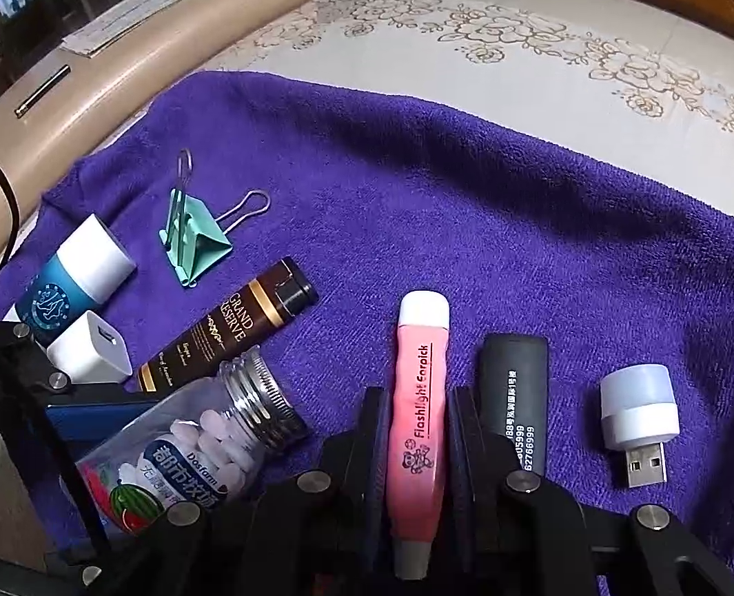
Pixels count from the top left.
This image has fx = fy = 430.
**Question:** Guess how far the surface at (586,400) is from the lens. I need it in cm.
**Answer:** 11.7cm

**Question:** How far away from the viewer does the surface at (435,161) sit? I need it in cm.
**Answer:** 16.6cm

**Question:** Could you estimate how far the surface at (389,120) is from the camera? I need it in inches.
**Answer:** 6.6in

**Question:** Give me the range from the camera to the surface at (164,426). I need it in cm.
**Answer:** 10.8cm

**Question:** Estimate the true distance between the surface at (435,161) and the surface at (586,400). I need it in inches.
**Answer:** 4.3in

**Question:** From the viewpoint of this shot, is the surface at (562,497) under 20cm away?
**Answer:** Yes

